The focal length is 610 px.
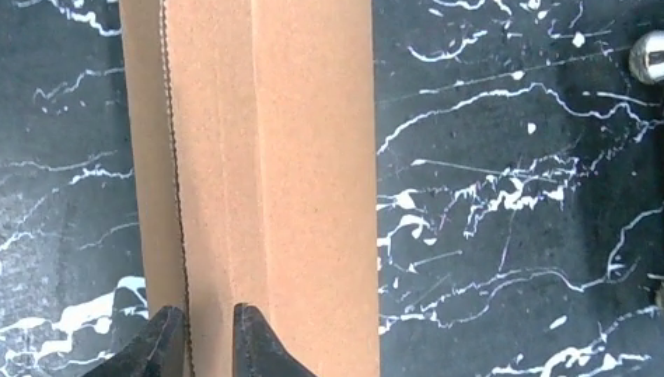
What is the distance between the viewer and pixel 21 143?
254 mm

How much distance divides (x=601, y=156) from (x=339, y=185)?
17.3 centimetres

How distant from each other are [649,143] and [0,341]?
0.337 metres

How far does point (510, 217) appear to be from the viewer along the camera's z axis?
0.323 meters

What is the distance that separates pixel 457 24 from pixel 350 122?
10.2 cm

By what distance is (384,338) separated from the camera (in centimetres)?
30.7

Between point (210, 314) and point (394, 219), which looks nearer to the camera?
point (210, 314)

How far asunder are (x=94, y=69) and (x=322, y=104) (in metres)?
0.113

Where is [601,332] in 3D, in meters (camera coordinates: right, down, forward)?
(0.142, 0.078, 0.342)

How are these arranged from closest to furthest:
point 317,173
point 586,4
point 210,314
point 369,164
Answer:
point 210,314, point 317,173, point 369,164, point 586,4

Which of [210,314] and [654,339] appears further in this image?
[654,339]

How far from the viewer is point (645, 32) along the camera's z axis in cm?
33.9

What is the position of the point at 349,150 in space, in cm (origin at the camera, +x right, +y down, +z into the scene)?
(0.6, -1.4, 23.7)

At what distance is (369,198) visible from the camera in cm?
25.5

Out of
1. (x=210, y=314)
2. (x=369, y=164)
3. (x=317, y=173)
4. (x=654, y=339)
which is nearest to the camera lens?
(x=210, y=314)

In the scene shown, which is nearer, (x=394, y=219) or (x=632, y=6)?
(x=394, y=219)

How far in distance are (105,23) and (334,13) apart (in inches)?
4.10

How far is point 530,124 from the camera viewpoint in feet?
1.062

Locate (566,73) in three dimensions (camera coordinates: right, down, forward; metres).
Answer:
(0.114, -0.056, 0.328)

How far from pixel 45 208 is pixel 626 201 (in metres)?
0.292

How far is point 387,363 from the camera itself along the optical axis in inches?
12.13

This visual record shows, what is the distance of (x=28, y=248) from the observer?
0.256 metres

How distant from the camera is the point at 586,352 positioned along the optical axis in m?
0.340
